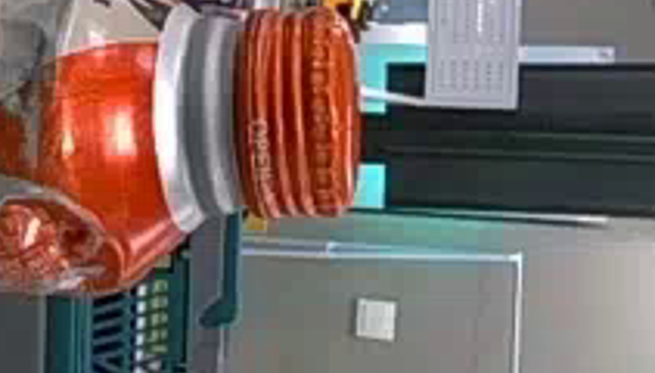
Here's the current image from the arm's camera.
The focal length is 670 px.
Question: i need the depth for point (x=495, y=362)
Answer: 231.0 cm

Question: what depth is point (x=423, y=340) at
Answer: 233.1 cm

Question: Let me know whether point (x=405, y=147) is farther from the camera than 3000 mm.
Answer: no

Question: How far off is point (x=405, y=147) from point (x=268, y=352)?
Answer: 116.8 cm

